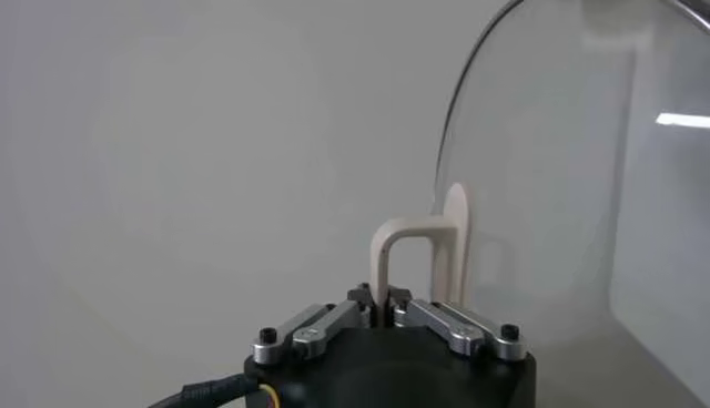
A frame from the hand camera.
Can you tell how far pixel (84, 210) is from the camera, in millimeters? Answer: 670 mm
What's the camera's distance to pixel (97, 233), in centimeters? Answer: 68.0 cm
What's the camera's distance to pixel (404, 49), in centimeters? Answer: 52.8 cm
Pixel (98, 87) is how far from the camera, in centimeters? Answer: 59.9 cm
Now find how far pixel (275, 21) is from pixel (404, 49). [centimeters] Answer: 19.5 cm
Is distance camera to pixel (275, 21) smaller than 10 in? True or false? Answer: false
